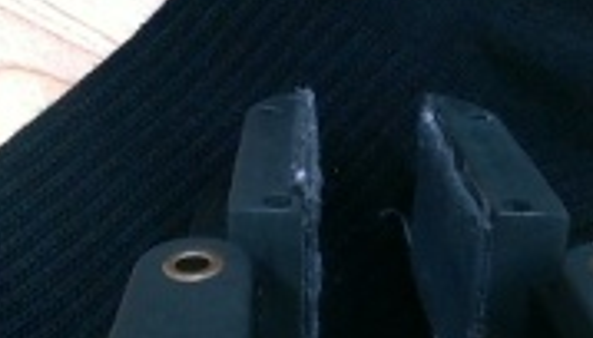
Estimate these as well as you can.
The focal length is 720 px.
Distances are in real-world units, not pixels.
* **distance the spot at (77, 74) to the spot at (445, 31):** 65 mm
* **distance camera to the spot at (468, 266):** 72 mm
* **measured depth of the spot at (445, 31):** 117 mm
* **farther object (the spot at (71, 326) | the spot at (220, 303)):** The spot at (71, 326)
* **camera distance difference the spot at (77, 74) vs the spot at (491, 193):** 57 mm
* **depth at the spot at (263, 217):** 71 mm
